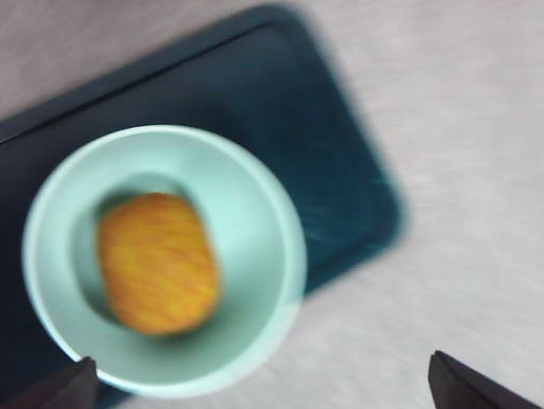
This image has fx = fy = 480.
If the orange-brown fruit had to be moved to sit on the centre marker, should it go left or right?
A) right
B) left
A) right
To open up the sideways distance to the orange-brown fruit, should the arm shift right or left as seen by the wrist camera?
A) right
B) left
A) right
